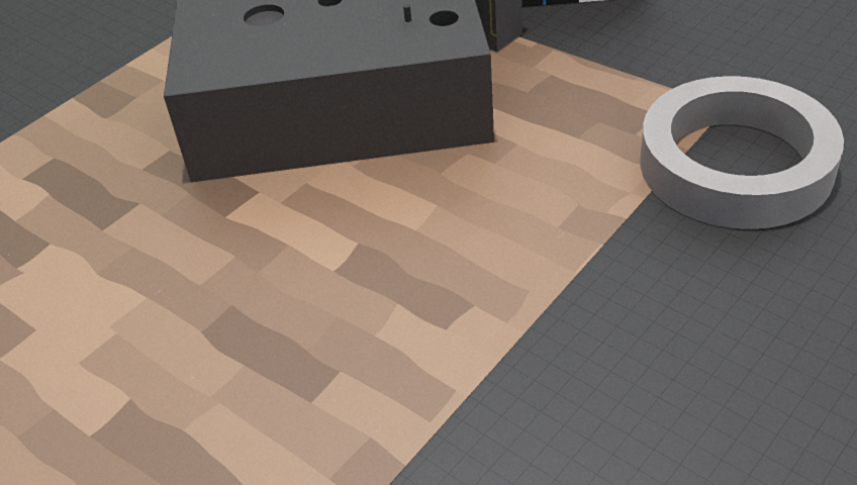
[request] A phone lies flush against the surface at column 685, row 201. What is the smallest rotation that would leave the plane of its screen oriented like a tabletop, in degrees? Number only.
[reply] 90
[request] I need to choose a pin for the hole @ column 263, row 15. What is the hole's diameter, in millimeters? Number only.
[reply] 25
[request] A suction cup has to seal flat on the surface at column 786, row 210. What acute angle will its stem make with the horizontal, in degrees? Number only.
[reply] 0
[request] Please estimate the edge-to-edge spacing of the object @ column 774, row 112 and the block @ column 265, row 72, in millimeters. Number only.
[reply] 86
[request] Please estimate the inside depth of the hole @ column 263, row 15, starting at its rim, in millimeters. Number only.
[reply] 5
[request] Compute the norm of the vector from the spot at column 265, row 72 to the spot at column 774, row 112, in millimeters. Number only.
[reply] 292
